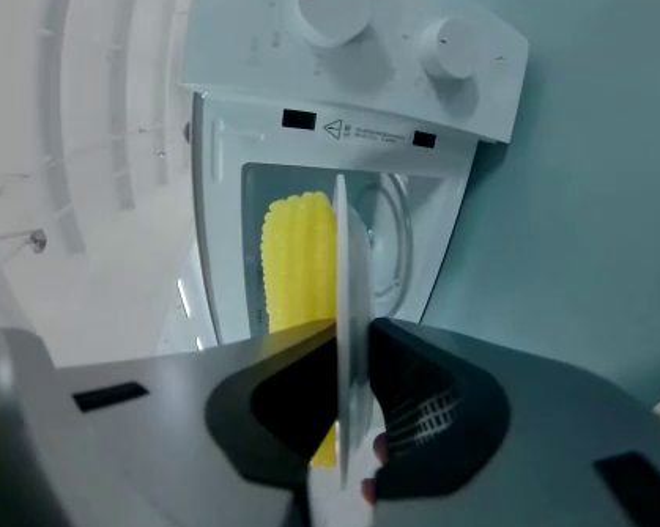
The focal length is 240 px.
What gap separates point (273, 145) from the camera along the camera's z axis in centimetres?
14.2

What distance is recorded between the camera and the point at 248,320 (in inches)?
9.07

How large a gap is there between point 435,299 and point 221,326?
23.3 centimetres

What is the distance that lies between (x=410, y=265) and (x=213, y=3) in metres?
0.263

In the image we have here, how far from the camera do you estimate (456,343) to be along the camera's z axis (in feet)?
0.255

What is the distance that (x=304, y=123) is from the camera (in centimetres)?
13.9

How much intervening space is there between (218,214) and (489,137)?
8.68 inches

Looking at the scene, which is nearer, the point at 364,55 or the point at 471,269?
the point at 364,55

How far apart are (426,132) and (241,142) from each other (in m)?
0.139

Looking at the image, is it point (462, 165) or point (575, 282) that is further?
point (462, 165)

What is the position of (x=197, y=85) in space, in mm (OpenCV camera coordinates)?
(-72, -86, 93)

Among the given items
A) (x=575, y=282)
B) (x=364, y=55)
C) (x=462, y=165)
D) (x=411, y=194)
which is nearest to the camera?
(x=364, y=55)

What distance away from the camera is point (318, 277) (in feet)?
0.371

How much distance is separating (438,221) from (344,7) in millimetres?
195

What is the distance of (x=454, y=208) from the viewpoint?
0.682 ft

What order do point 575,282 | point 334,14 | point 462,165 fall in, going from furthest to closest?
1. point 462,165
2. point 575,282
3. point 334,14

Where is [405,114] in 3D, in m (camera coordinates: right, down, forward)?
(0.045, -0.091, 0.121)

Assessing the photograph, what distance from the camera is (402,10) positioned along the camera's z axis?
0.248 ft

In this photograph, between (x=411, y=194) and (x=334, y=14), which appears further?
(x=411, y=194)

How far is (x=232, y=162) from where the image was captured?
146mm

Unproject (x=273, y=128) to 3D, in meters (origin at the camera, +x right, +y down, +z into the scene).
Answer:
(-0.039, -0.085, 0.135)

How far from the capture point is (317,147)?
5.87 inches

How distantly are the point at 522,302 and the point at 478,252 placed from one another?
2.50 inches
